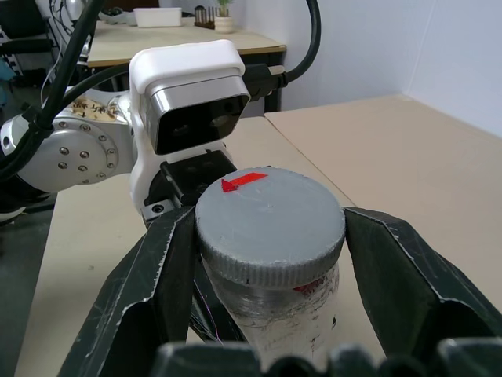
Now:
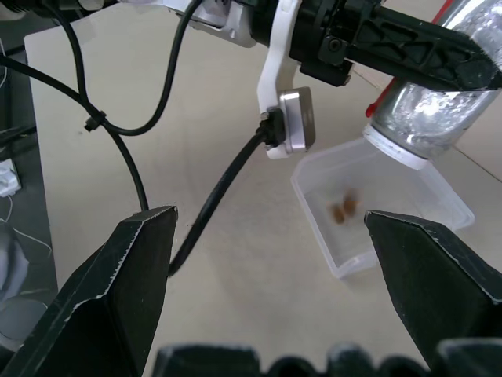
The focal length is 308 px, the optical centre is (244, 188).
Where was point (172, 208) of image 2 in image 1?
on the gripper
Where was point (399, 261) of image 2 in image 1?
on the gripper
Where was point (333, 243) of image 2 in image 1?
out of view
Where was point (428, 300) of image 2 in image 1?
on the gripper
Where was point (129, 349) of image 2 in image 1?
on the gripper
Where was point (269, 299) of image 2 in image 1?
out of view
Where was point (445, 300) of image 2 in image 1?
on the gripper
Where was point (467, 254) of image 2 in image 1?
on the gripper
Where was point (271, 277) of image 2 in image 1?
out of view
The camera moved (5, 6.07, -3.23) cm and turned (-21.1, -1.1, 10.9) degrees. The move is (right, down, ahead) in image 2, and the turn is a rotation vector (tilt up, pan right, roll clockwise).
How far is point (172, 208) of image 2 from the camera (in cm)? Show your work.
In image 1: it moves with the camera, so can't triangulate
Estimated depth ≈ 10.0 cm
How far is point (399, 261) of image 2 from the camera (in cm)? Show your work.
In image 1: it moves with the camera, so can't triangulate
Estimated depth ≈ 8.3 cm
